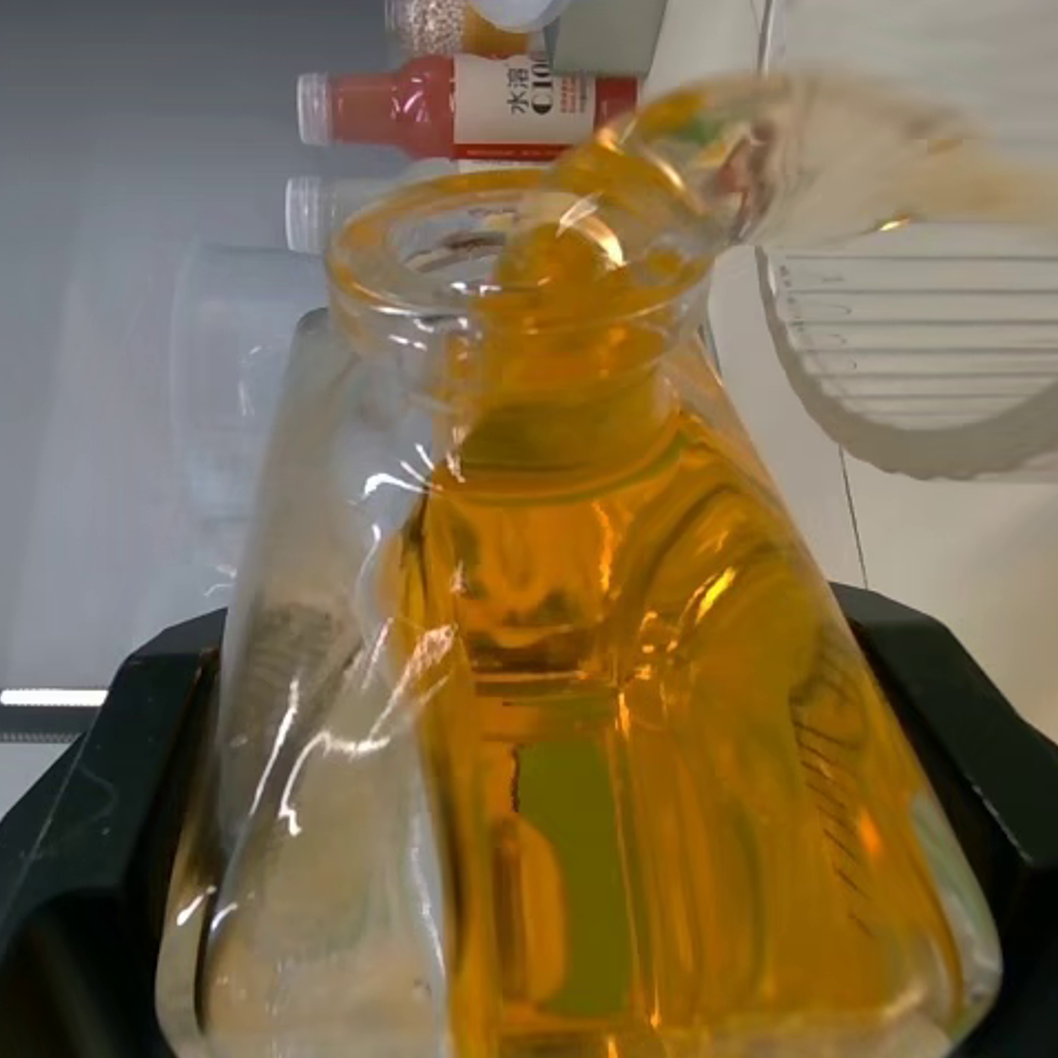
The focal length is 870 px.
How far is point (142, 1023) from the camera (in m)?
0.06
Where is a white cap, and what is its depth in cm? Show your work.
Position in the image: (315, 113)
Edges: (314, 74), (314, 144)
Apparent size = 144 − 74 = 70 px
True size ≈ 4.0 cm
Depth = focal length × true size / apparent size = 870 × 4.0 / 70 = 49.7 cm
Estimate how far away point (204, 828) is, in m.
0.06
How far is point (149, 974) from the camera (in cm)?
6.1
